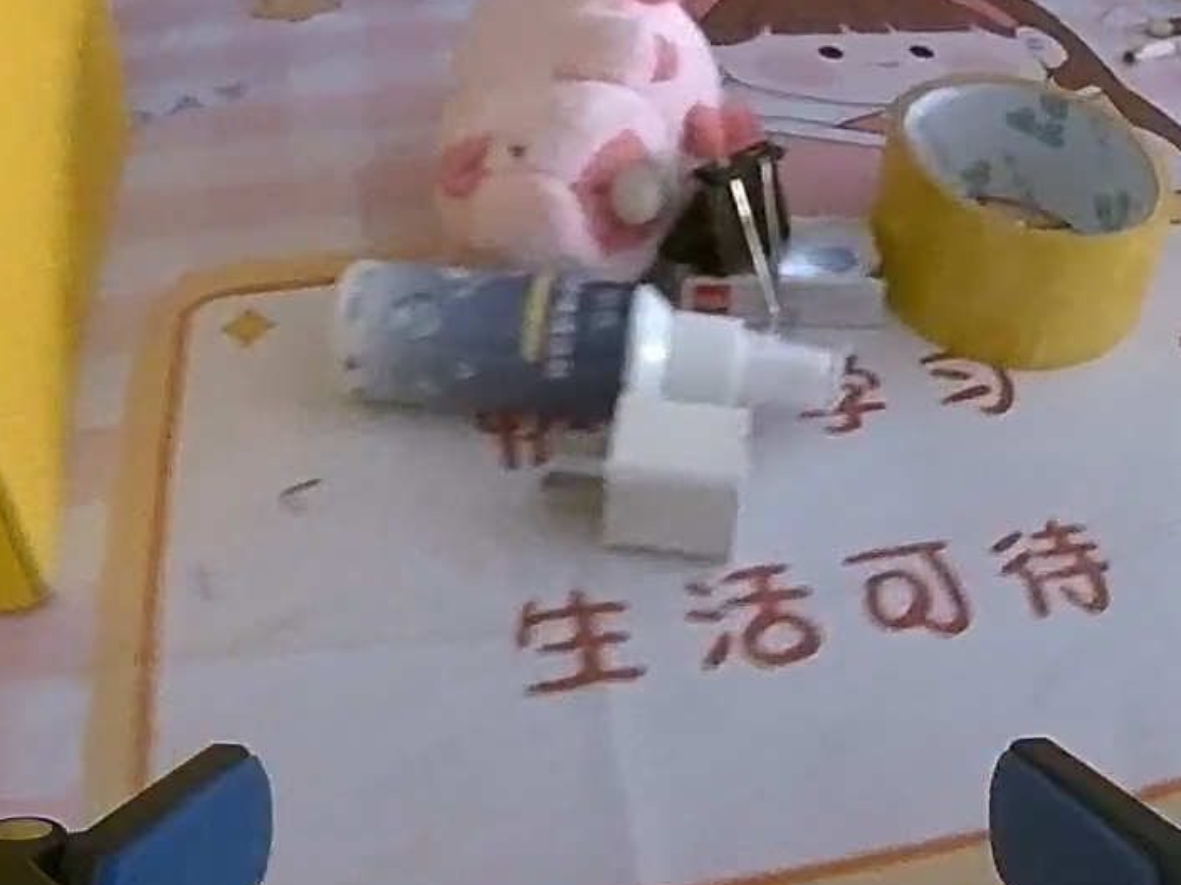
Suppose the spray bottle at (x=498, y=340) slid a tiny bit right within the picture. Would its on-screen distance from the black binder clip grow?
no
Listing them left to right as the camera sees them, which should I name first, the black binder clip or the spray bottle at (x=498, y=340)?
the spray bottle
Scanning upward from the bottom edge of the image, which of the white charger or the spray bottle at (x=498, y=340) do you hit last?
the spray bottle
